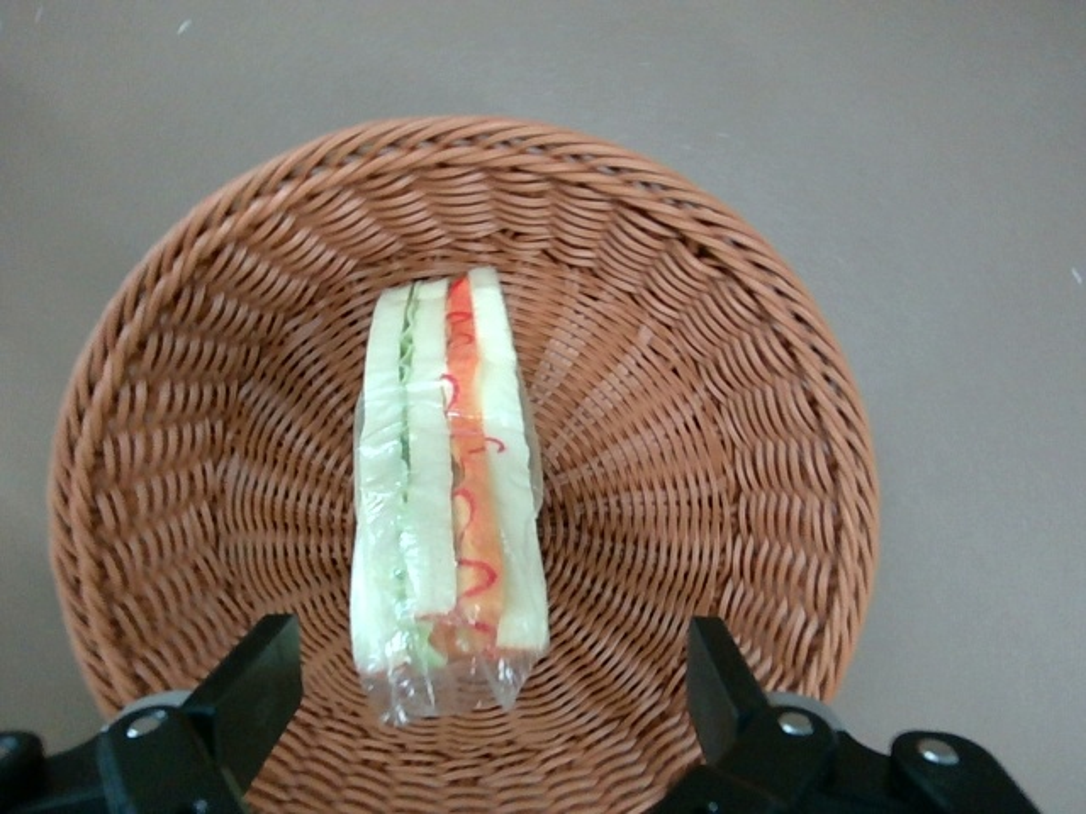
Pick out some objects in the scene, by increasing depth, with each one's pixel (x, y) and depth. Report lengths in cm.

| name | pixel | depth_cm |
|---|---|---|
| wrapped sandwich | [448, 611] | 16.9 |
| brown wicker basket | [705, 434] | 27.2 |

